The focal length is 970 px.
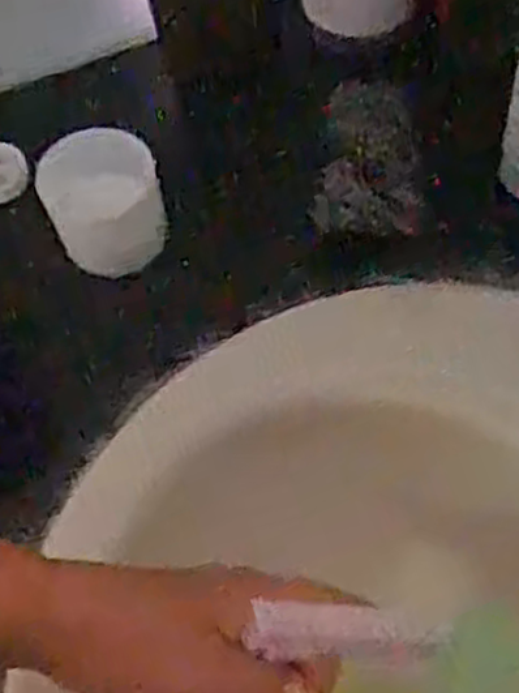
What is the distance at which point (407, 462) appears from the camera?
20.10 inches

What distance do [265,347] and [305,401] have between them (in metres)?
0.04

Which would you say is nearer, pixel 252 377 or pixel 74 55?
pixel 252 377

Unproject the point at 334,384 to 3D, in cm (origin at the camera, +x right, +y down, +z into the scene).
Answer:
(4.1, 2.1, 52.5)

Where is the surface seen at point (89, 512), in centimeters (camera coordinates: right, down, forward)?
(-8.9, 8.7, 50.5)

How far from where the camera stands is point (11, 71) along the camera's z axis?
677 millimetres

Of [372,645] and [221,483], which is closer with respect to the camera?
[372,645]

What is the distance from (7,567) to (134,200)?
25.7 centimetres

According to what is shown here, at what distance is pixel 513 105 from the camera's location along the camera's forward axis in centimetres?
52.2

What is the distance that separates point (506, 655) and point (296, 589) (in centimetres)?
16.8

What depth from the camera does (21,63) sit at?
676 mm

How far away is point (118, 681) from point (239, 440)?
0.17m

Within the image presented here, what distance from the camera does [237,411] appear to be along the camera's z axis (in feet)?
1.71

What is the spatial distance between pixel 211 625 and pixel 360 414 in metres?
0.18

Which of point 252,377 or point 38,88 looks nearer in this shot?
point 252,377

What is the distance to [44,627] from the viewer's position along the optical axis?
35.9 cm

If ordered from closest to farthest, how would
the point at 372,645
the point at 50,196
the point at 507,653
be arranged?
the point at 372,645
the point at 507,653
the point at 50,196

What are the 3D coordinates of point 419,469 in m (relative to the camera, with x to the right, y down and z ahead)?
(0.085, 0.065, 0.508)

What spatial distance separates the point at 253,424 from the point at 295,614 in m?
0.16

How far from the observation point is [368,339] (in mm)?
539

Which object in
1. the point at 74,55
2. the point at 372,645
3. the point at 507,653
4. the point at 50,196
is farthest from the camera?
the point at 74,55

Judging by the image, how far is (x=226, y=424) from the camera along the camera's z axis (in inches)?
20.43

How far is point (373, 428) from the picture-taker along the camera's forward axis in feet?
1.70
